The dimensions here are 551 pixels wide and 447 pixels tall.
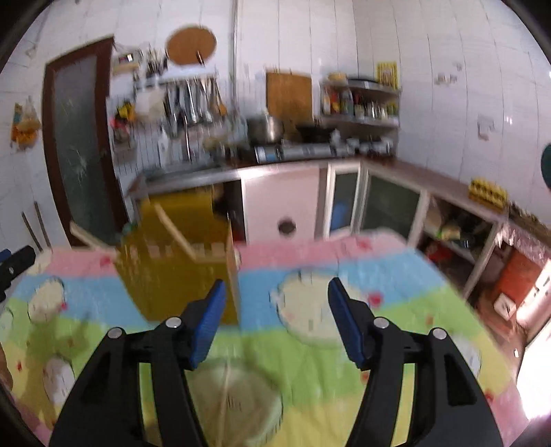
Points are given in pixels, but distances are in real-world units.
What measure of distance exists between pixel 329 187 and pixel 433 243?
849 mm

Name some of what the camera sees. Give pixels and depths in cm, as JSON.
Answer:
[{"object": "round woven mat", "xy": [234, 395], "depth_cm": 18.1}]

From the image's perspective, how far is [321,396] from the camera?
177 mm

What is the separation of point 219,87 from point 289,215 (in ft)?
3.497

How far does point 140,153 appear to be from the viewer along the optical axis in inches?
47.84

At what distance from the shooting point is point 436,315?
0.789 feet

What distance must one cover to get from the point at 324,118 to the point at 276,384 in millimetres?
1942

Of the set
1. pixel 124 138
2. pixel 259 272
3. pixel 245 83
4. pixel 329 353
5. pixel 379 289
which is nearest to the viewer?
pixel 329 353

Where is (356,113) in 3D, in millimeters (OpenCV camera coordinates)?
(713, -1003, 1605)

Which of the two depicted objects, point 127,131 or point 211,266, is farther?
point 127,131

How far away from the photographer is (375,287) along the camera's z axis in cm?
32.2

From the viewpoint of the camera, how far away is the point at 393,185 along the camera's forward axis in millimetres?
1242

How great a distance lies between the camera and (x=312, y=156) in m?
1.289

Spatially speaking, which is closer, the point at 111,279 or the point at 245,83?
the point at 111,279

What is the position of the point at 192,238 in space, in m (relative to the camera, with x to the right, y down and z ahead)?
(-0.117, 0.017, 0.279)

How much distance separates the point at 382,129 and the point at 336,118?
0.485 m

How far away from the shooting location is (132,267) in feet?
0.670

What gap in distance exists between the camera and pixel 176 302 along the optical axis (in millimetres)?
236
